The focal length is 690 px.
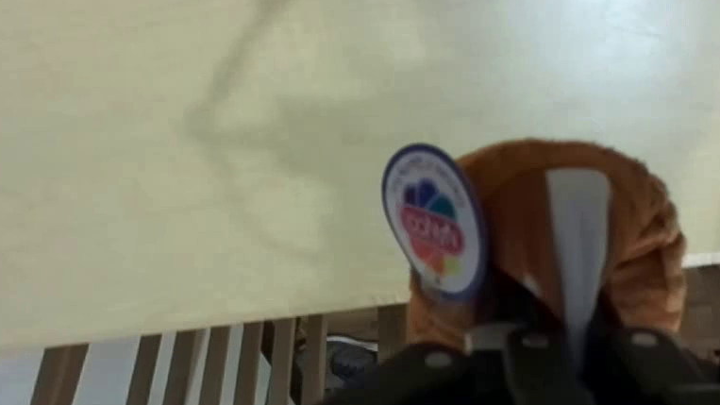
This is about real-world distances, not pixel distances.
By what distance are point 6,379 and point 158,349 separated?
0.592 ft

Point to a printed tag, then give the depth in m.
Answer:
(433, 222), 0.150 m

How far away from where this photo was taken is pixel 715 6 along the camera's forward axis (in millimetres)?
394

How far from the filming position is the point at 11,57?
454mm

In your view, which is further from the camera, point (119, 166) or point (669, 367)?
point (119, 166)

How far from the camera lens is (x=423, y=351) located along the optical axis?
11.9 cm

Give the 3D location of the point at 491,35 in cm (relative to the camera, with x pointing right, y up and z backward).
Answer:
(7.9, 10.0, -41.8)

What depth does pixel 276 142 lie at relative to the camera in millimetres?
486

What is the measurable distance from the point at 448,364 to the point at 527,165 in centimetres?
5.3

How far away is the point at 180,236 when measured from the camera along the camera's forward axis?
0.56 meters

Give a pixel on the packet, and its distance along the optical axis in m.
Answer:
(515,217), 0.143 m

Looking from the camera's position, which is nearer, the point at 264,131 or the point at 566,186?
the point at 566,186

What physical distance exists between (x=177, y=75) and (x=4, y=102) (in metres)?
0.12

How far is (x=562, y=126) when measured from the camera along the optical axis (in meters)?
0.46

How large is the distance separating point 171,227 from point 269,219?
77 millimetres

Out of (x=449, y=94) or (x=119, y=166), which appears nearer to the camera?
(x=449, y=94)

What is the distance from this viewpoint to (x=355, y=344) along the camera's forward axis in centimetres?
200.5

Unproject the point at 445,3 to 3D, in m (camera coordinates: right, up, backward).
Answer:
(0.050, 0.115, -0.407)

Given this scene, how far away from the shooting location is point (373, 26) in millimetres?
421
